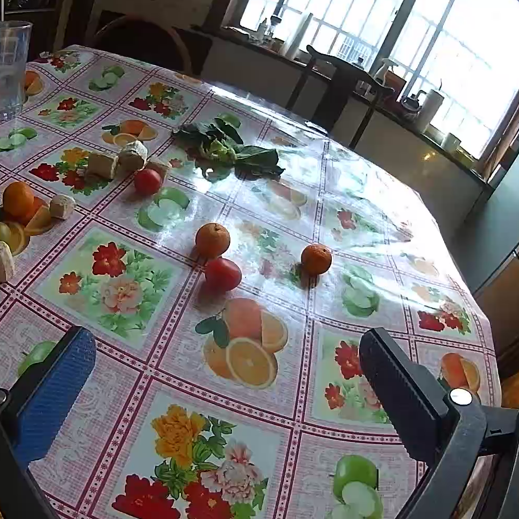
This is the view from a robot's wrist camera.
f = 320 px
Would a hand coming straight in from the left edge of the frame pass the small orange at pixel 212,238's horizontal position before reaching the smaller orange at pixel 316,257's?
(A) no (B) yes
(B) yes
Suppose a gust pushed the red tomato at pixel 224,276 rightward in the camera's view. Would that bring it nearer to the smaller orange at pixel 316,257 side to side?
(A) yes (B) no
(A) yes
